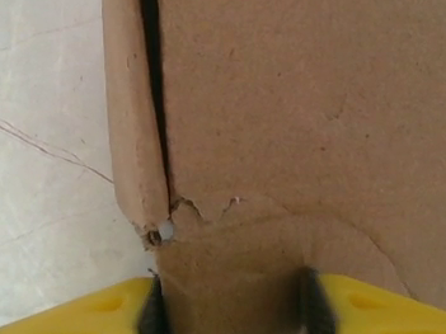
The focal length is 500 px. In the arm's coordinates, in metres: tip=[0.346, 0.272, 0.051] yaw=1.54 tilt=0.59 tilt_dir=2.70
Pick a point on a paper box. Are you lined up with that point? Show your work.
Paper box: pixel (399, 37)
Spot straight below the gripper: (235, 301)
Gap right in the image ~ 0.037 m
Gap up in the image ~ 0.052 m
Image right, in the arm's axes = (cos(yaw), sin(yaw)) = (cos(1.54), sin(1.54)) = (0.031, 1.000)
Image up, in the arm's axes = (-sin(yaw), cos(yaw)) = (-1.000, 0.031)
Move = gap right * image right + gap up * image up = 0.037 * (0.031, 1.000) + 0.052 * (-1.000, 0.031) = (-0.051, 0.039) m
Goal = tip + move = (0.346, 0.272) + (-0.051, 0.039) = (0.295, 0.311) m
Distance to move = sqrt((-0.051)**2 + 0.039**2) = 0.064 m
Lined up (within 0.02 m)? 0.064 >= 0.02, so no
